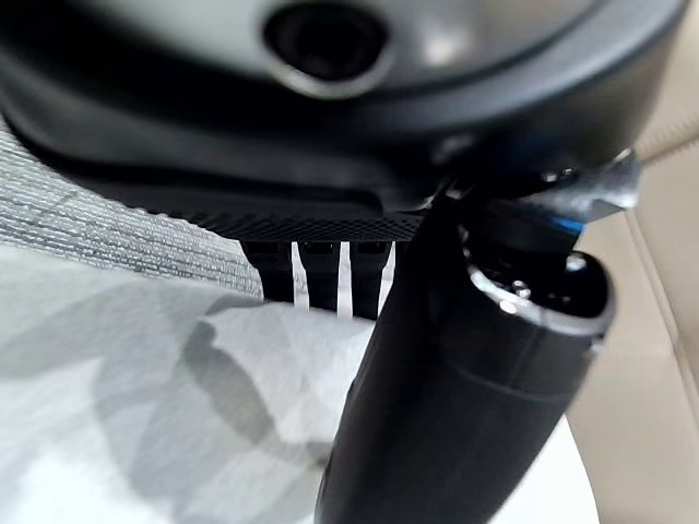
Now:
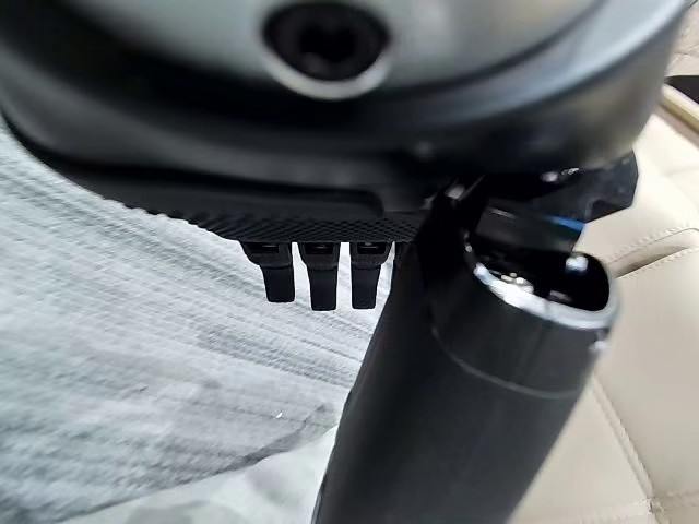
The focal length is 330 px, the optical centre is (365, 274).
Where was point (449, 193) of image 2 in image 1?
on the gripper
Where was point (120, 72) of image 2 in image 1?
on the gripper
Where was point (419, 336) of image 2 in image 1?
on the gripper
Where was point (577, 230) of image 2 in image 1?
on the gripper
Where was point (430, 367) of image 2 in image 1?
on the gripper
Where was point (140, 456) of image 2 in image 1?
hidden
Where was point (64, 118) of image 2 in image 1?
on the gripper
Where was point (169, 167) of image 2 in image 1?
on the gripper
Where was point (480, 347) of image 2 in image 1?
on the gripper
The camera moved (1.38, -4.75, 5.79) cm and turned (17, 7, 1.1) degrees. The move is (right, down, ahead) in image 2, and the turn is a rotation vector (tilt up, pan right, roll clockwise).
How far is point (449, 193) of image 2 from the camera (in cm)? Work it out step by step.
In image 1: it moves with the camera, so can't triangulate
Estimated depth ≈ 7.0 cm
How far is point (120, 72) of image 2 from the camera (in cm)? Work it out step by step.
In image 1: it moves with the camera, so can't triangulate
Estimated depth ≈ 5.0 cm
